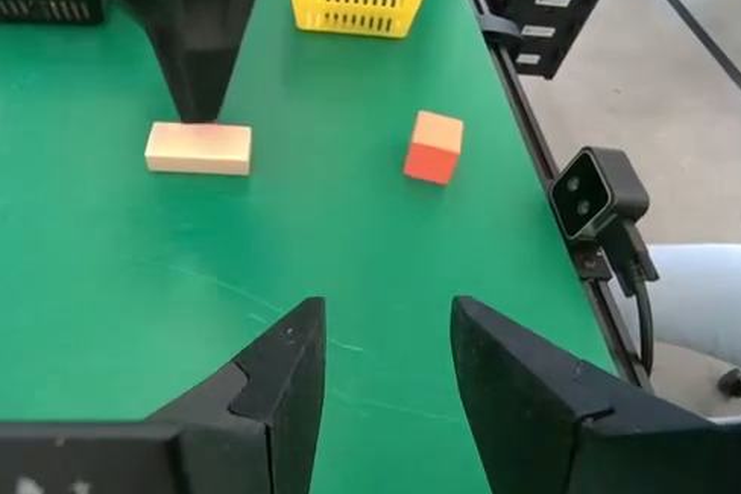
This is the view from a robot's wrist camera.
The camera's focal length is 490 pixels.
(1) which way to nudge the arm for the cube at x=438, y=129, left or right
Solution: Right.
(2) Estimate the distance between the camera and the cube at x=438, y=129. I need it in mm. A rough figure will do.
Solution: 302 millimeters.
(3) To have my jaws aim straight at the cube at x=438, y=129, which way in my camera view: up or down?
Solution: Up.
